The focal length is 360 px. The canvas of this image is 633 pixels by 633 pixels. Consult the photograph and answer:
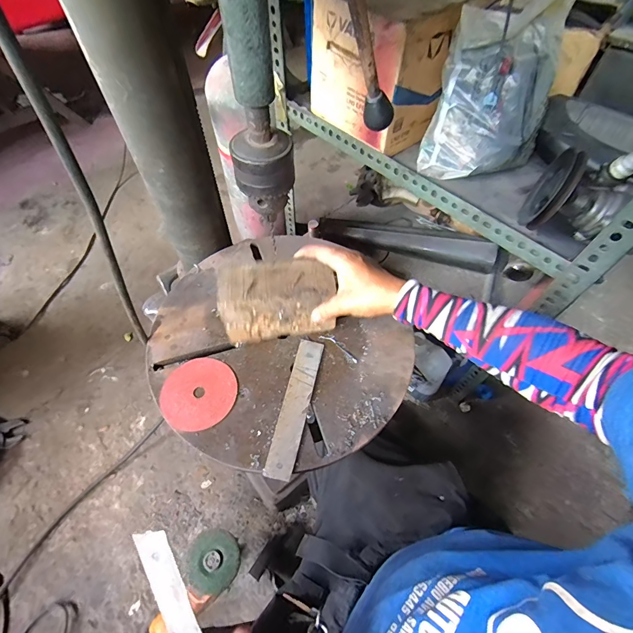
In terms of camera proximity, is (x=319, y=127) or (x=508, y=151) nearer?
(x=508, y=151)

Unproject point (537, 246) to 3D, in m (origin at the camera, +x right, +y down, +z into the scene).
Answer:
(0.307, -0.097, 0.495)

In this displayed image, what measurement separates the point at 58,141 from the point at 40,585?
34.19 inches

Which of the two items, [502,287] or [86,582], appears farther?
[502,287]

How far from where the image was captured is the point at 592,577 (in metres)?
0.232

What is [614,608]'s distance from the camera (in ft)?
0.656

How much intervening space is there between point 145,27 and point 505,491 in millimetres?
1018

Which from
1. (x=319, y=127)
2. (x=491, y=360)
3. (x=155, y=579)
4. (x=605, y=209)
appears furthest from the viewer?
(x=319, y=127)

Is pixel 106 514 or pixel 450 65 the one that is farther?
pixel 106 514

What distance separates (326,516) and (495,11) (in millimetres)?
750

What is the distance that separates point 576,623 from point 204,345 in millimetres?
474

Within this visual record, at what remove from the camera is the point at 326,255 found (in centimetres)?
46.7

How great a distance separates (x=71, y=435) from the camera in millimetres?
854

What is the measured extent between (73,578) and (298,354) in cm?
68.7

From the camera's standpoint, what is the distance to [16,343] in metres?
0.978

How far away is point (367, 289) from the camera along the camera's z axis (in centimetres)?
43.5

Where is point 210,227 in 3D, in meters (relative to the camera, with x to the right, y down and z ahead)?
(-0.176, -0.149, 0.596)

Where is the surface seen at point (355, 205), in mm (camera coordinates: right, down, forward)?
(139, -392, 1263)

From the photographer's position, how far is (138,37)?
0.369 metres

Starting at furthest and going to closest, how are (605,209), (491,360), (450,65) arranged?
(450,65) → (605,209) → (491,360)

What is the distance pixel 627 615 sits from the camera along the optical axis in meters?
0.192

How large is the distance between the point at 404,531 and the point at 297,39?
948 mm

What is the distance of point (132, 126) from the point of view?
17.01 inches
